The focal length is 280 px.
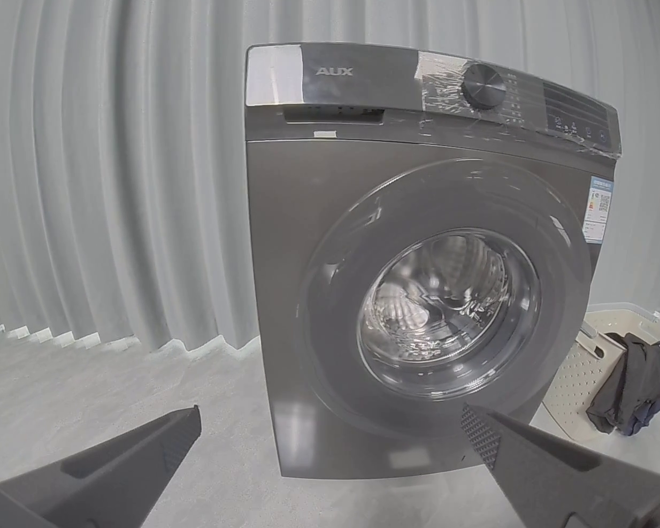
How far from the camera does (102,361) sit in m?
0.889

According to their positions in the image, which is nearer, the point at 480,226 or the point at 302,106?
the point at 302,106

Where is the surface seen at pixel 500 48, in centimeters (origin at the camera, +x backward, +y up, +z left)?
(-71.7, 73.9, -58.6)

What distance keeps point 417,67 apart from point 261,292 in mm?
362

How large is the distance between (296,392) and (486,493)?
0.552 metres

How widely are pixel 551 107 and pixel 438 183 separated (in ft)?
0.730

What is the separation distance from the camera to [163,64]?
68.3 cm

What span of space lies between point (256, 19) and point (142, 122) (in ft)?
1.575

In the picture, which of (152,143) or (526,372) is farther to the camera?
(152,143)

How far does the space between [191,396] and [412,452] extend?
69.5 cm

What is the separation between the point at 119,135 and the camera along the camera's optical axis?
0.729 metres

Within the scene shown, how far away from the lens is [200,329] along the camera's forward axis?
3.321 ft

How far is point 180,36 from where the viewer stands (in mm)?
668

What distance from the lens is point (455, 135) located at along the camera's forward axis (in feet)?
1.031

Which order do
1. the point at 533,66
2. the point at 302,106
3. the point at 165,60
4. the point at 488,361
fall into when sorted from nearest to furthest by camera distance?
the point at 302,106
the point at 488,361
the point at 165,60
the point at 533,66

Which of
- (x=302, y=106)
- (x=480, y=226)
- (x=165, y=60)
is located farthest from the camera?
(x=165, y=60)

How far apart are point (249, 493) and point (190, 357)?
61.2cm

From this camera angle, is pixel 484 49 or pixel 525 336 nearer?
pixel 525 336

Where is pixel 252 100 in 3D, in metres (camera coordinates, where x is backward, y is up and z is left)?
(-0.295, 0.193, 0.091)

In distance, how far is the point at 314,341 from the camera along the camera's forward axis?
380 mm

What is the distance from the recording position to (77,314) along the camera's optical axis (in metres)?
0.934

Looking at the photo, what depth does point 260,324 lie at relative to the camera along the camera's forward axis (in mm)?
411

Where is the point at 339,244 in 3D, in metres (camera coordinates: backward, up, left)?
(-0.335, 0.023, -0.012)
